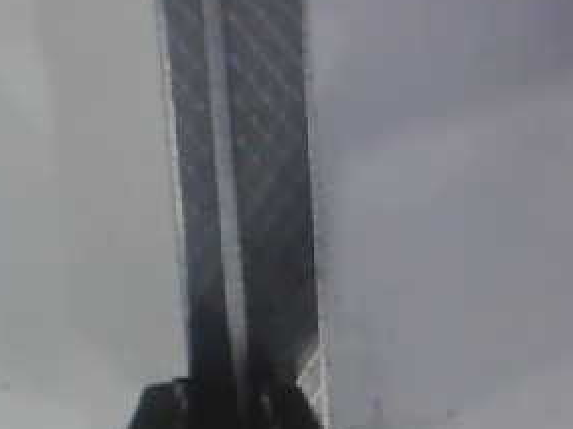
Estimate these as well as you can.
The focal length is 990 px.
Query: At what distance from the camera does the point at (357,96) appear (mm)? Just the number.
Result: 129
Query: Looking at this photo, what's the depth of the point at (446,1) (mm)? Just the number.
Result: 128
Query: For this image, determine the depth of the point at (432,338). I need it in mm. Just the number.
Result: 138
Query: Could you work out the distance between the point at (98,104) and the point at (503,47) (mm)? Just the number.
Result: 53
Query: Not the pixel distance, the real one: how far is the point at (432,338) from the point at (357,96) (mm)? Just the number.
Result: 35
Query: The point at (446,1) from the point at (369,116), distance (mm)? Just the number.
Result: 17
